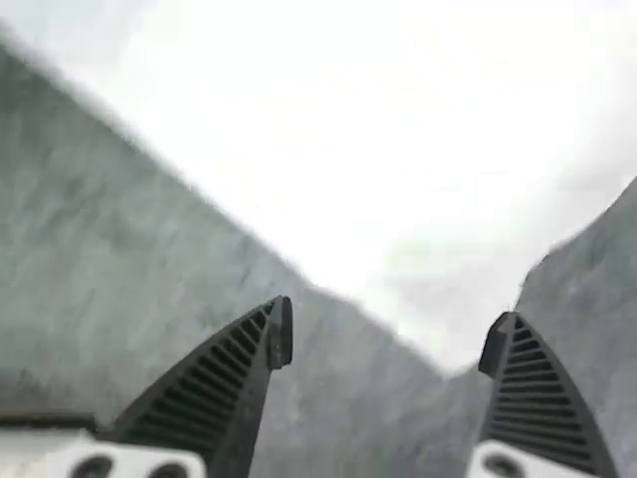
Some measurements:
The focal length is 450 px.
Along the camera's viewing axis, the spot at <250, 218> is 0.19 meters out.
Between the spot at <387, 152> and the spot at <436, 463>, the one more in the foreground is the spot at <387, 152>.
The spot at <237, 150> is at a depth of 0.18 meters.
Between the spot at <585, 357> and the spot at <251, 106>, the lens is nearest to the spot at <251, 106>.
